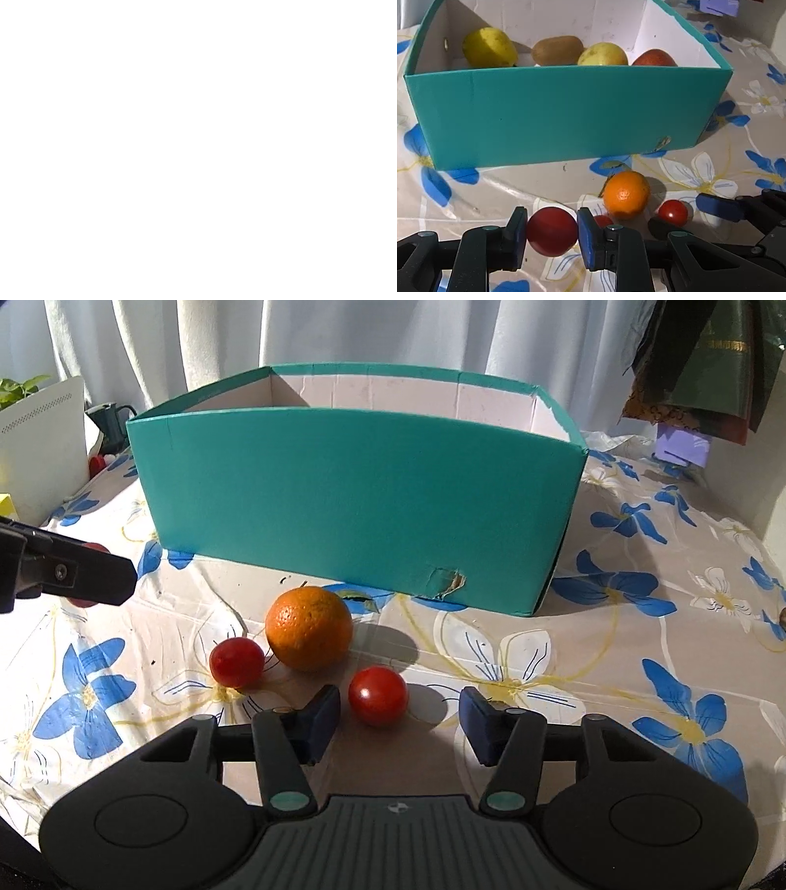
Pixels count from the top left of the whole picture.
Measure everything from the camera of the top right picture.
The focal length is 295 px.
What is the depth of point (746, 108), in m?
0.37
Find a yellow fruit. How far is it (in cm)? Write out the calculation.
Pixel: (602, 54)
Edge pixels: (581, 54), (626, 54)
Apparent size = 626 - 581 = 45 px
Physical size ~ 5.4 cm
Distance from the camera = focal length * physical size / apparent size = 295 * 5.4 / 45 = 35.4 cm
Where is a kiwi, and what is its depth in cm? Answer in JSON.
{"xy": [557, 50], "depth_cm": 37.1}
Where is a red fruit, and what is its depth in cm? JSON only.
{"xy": [652, 58], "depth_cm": 31.1}
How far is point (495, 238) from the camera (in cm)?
9.9
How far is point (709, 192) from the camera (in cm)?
27.0
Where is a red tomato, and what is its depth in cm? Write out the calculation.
Pixel: (552, 236)
Edge pixels: (552, 206), (552, 257)
Apparent size = 257 - 206 = 51 px
Physical size ~ 2.4 cm
Distance from the camera = focal length * physical size / apparent size = 295 * 2.4 / 51 = 13.9 cm
